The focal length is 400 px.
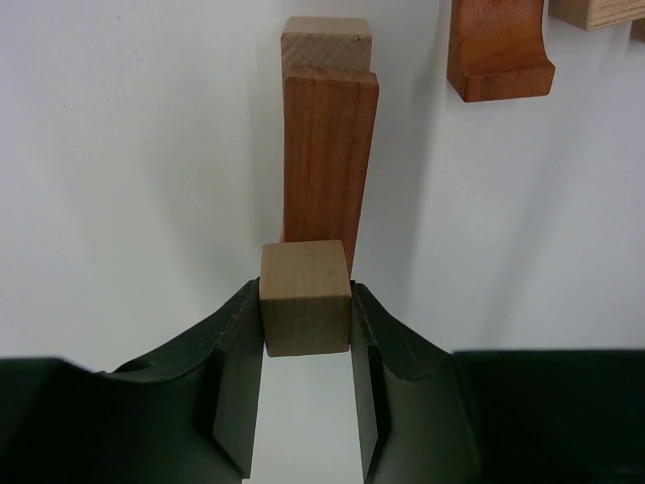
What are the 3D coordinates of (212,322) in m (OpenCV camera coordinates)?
(-0.030, 0.021, 0.102)

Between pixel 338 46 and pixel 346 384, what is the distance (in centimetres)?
24.8

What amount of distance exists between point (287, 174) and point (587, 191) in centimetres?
15.2

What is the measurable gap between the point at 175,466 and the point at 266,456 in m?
0.37

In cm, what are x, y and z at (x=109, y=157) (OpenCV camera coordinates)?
(-10.4, -4.0, 18.7)

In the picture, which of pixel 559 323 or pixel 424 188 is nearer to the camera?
pixel 424 188

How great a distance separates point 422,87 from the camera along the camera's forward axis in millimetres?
164

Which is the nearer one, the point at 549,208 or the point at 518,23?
the point at 518,23

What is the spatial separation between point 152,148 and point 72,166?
4.4cm

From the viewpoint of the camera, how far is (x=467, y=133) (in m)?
0.18

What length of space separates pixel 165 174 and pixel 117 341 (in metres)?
0.15

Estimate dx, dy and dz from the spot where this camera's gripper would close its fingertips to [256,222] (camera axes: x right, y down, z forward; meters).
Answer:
(-0.030, -0.029, 0.060)

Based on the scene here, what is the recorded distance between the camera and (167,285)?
24.0 centimetres

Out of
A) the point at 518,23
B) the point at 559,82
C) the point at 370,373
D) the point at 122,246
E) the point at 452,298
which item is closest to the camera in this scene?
the point at 370,373

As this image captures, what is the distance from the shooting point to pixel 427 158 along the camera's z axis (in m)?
0.18

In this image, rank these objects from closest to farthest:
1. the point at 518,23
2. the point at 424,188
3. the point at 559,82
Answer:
the point at 518,23
the point at 559,82
the point at 424,188

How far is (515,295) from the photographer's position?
24.0 cm

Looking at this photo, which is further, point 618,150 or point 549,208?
point 549,208

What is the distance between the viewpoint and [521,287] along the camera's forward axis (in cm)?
23.6

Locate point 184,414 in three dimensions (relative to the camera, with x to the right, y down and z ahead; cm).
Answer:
(-2.2, 2.7, 6.1)

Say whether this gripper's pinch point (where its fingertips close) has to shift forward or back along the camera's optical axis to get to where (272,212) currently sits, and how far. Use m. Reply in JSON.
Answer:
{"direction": "forward", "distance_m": 0.056}

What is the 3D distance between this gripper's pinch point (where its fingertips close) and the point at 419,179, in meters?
0.08

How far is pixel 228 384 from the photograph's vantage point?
0.09 metres

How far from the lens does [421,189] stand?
0.638ft

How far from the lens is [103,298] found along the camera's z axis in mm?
249

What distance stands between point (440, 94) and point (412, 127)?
18mm

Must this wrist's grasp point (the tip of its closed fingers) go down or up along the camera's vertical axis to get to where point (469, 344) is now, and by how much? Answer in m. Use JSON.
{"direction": "down", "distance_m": 0.051}
